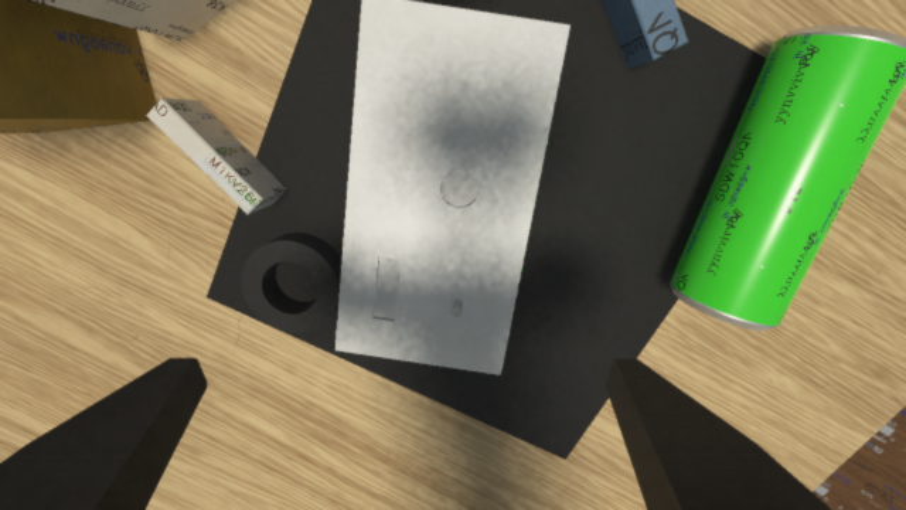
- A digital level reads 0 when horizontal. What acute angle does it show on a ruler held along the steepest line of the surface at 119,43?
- Approx. 90°.
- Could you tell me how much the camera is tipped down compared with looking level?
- Approx. 73°.
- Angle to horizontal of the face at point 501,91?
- Approx. 0°.
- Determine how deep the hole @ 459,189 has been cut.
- Approx. 0.005 meters.
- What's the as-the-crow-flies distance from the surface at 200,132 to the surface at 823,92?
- Approx. 0.281 meters.
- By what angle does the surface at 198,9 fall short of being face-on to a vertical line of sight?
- Approx. 90°.
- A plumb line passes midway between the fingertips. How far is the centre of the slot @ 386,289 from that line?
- Approx. 0.043 meters.
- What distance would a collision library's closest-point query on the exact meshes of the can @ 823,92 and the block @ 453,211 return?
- Approx. 0.081 meters.
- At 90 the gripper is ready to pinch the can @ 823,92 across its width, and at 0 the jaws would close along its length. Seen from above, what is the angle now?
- Approx. 76°.
